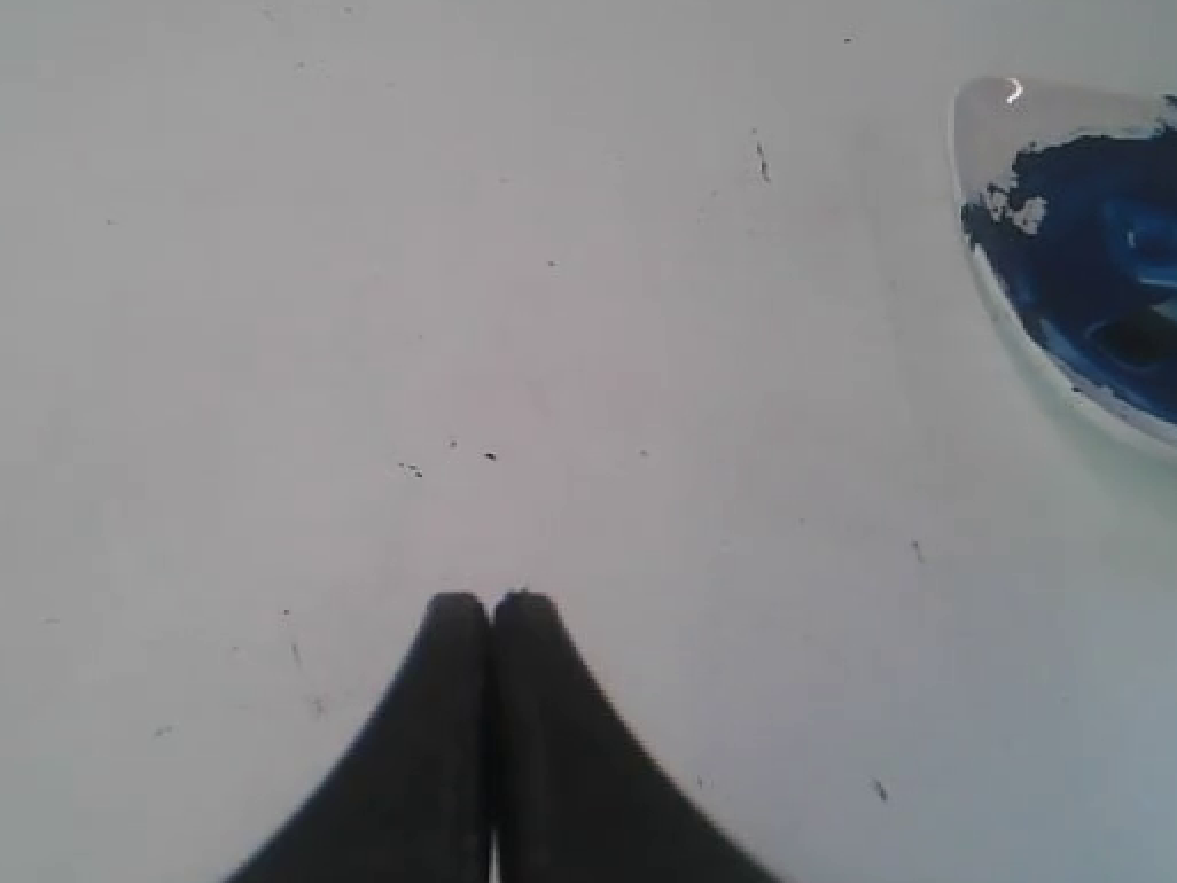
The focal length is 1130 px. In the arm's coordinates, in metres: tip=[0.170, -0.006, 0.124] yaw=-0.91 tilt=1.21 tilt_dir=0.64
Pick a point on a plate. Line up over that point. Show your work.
Plate: at (1003, 267)
Going straight down, the gripper lands: below the picture
Offset right in the picture ≈ 0.183 m
Offset up in the picture ≈ 0.242 m
Picture right, in the arm's axes = (cos(yaw), sin(yaw)) = (cos(-0.91), sin(-0.91)) = (0.614, -0.790)
Picture up, in the arm's axes = (-sin(yaw), cos(yaw)) = (0.790, 0.614)
Move = offset right × picture right + offset up × picture up = 0.183 × (0.614, -0.790) + 0.242 × (0.790, 0.614) = (0.304, 0.004) m
New position = tip + move = (0.170, -0.006) + (0.304, 0.004) = (0.474, -0.002) m
Length of the move = √(0.304² + 0.004²) = 0.304 m
Lined up before the move (within 0.02 m)? 0.304 ≥ 0.02, so no
